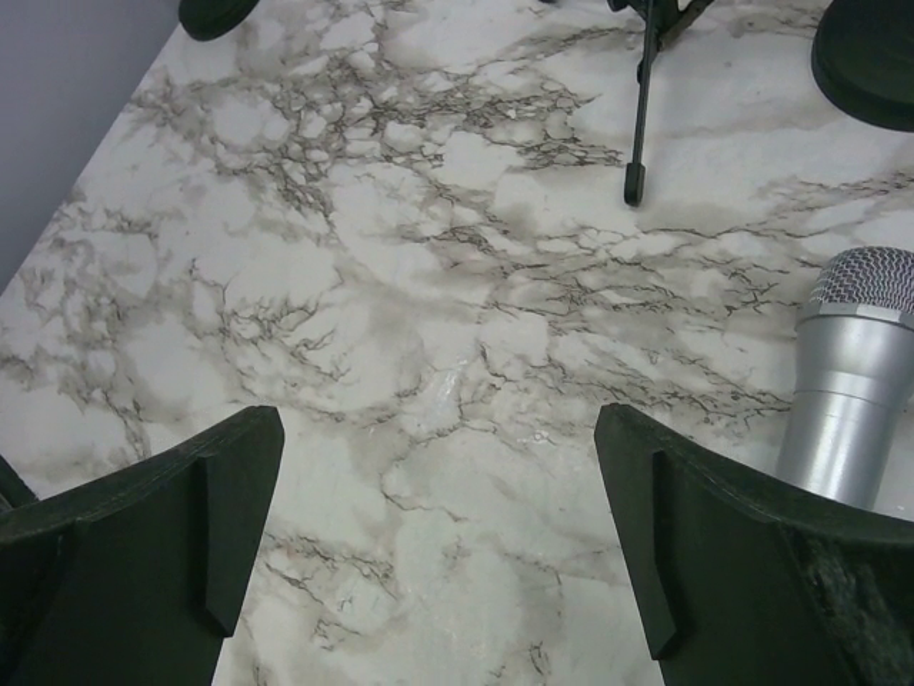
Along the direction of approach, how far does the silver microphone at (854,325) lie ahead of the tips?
0.058 meters.

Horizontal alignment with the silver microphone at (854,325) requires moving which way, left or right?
Right.

